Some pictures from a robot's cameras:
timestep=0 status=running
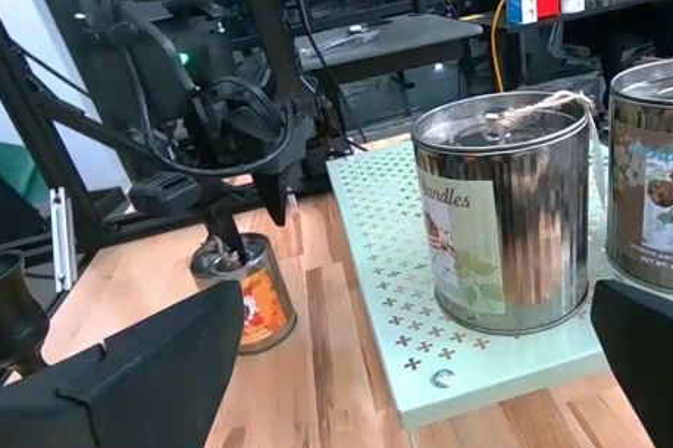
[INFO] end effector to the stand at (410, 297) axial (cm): 13
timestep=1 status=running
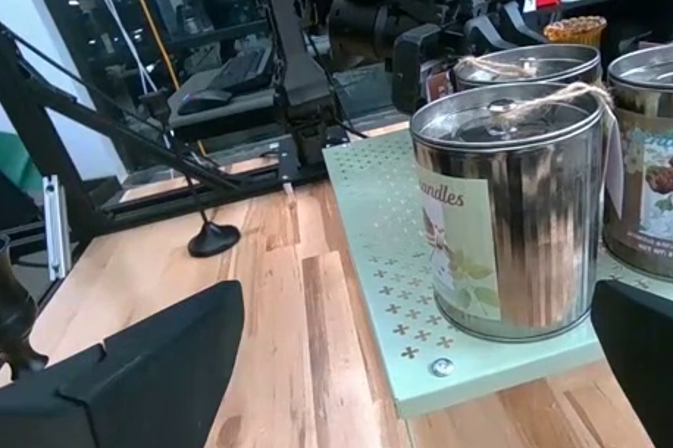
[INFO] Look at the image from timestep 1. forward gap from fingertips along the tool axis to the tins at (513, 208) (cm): 7
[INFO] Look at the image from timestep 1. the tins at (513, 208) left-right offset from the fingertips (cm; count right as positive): 4
